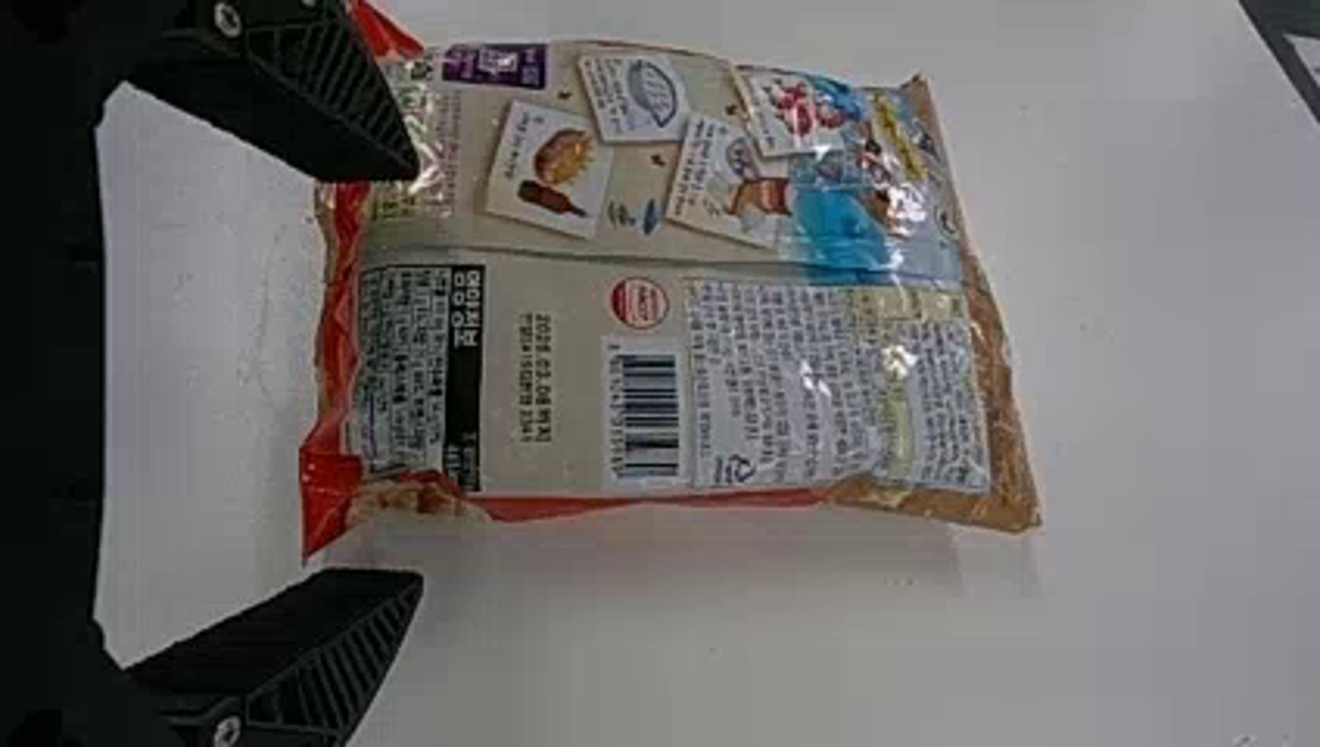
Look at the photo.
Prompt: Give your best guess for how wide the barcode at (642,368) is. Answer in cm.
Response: 1.8 centimeters.

